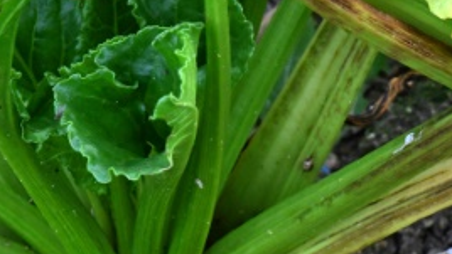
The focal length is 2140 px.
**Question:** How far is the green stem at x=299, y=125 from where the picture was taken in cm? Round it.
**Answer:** approx. 66 cm

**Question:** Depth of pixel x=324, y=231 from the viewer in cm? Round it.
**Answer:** approx. 60 cm

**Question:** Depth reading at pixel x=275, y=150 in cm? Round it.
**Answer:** approx. 66 cm

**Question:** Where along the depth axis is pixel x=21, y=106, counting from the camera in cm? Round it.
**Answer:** approx. 60 cm

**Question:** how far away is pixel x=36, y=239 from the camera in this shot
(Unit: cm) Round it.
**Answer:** approx. 65 cm

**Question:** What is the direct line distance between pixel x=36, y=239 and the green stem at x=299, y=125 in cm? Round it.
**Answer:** approx. 9 cm

